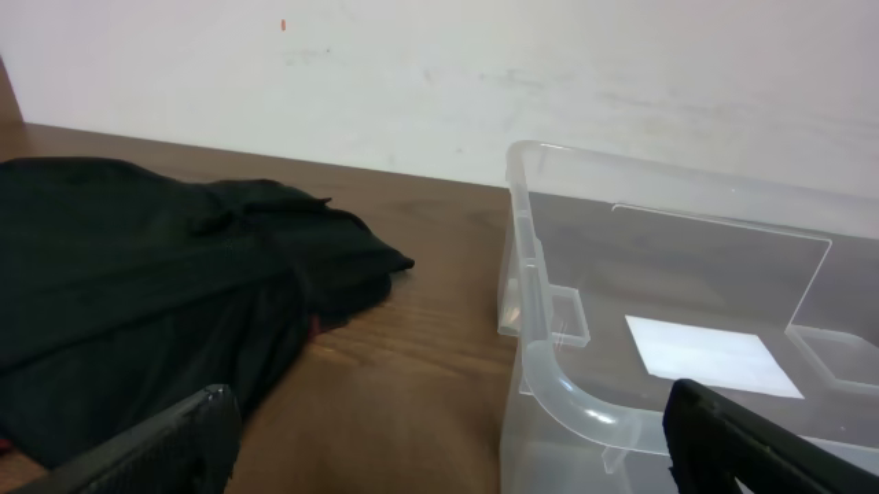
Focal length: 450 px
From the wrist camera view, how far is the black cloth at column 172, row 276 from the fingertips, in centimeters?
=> Approximately 23 cm.
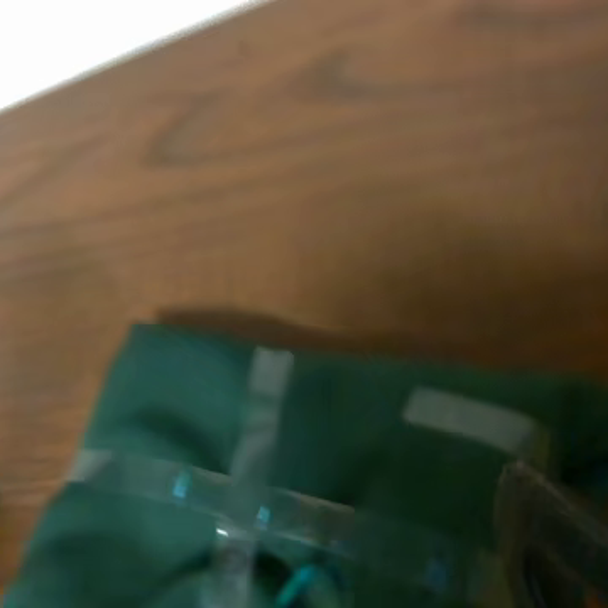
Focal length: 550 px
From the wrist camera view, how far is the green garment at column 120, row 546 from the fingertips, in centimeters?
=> Approximately 9 cm.
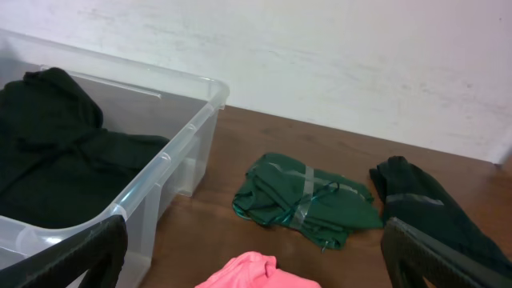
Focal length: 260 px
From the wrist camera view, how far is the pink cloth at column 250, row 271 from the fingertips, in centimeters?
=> Approximately 16 cm.
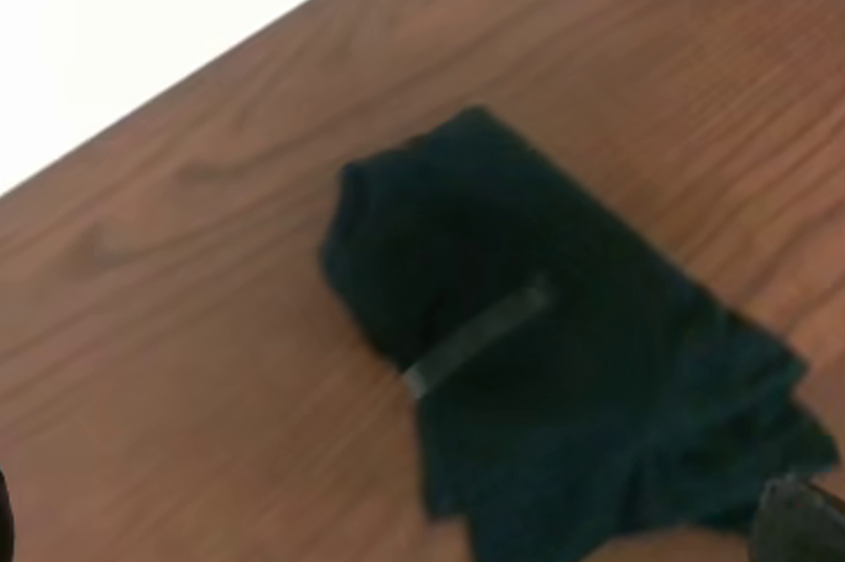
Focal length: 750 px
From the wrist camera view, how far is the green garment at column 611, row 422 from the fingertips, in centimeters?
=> Approximately 20 cm.
